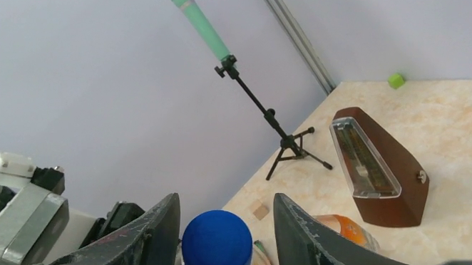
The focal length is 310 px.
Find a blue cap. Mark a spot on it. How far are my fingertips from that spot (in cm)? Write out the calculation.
Where the fingertips would meet: pixel (227, 199), depth ≈ 14.9 cm
Blue cap: pixel (217, 236), depth ≈ 12.4 cm
Ahead = object depth - fingertip depth = 12.4 - 14.9 = -2.5 cm
Right of the fingertips ≈ -0.3 cm
Down from the fingertips ≈ 1.2 cm
Distance = sqrt(ahead^2 + right^2 + down^2) = sqrt((-2.5)^2 + (-0.3)^2 + 1.2^2) = 2.8 cm
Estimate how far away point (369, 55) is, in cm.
77.2
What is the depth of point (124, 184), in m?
0.803
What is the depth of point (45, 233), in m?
0.164
